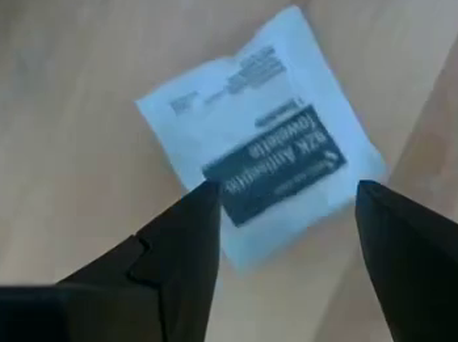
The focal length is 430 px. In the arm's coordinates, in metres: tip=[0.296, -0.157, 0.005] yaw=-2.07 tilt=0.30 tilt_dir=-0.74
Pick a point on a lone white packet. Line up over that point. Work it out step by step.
Lone white packet: at (261, 153)
Where the gripper would land: (279, 185)
Gap right in the image ≈ -0.005 m
Gap up in the image ≈ 0.010 m
Image right, in the arm's axes = (cos(yaw), sin(yaw)) = (cos(-2.07), sin(-2.07)) = (-0.479, -0.878)
Image up, in the arm's axes = (-sin(yaw), cos(yaw)) = (0.878, -0.479)
Move = gap right * image right + gap up * image up = -0.005 * (-0.479, -0.878) + 0.010 * (0.878, -0.479) = (0.011, 0.000) m
Target = tip + move = (0.296, -0.157) + (0.011, 0.000) = (0.307, -0.157) m
Length of the move = sqrt(0.011^2 + 0.000^2) = 0.011 m
Already lined up (within 0.02 m)? 0.011 < 0.02, so yes
